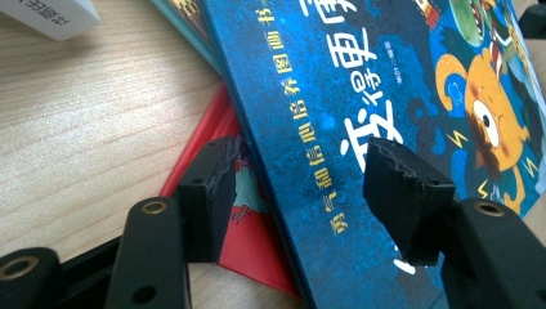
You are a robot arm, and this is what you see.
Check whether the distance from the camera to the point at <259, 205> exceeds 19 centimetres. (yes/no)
No

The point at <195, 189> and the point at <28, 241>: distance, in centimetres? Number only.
6.2

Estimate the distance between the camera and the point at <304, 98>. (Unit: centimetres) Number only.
10.1

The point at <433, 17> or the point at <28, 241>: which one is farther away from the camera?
point at <433, 17>

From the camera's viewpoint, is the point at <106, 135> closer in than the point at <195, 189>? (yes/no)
No

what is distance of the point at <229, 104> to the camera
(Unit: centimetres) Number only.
11.8

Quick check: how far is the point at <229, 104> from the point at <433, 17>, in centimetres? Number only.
14.9

